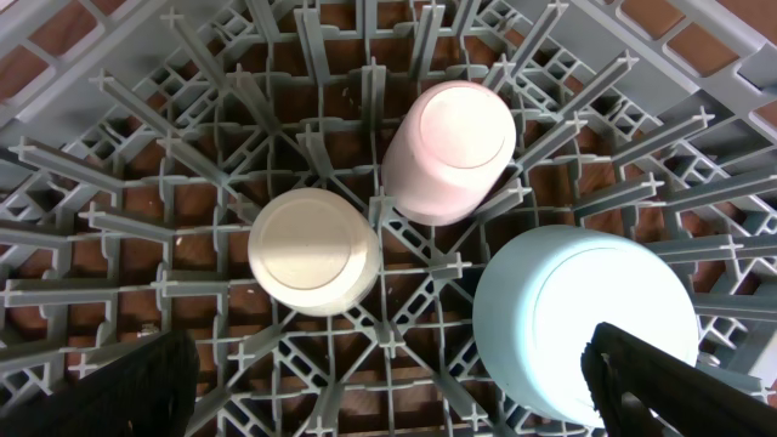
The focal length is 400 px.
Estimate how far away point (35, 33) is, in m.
0.23
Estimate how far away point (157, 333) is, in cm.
27.4
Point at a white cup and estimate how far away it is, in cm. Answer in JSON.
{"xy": [308, 253], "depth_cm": 18.8}
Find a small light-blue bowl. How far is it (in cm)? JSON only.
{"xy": [583, 322], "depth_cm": 19.6}
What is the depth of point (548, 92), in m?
0.32
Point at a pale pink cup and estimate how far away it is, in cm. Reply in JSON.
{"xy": [448, 153], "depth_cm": 20.1}
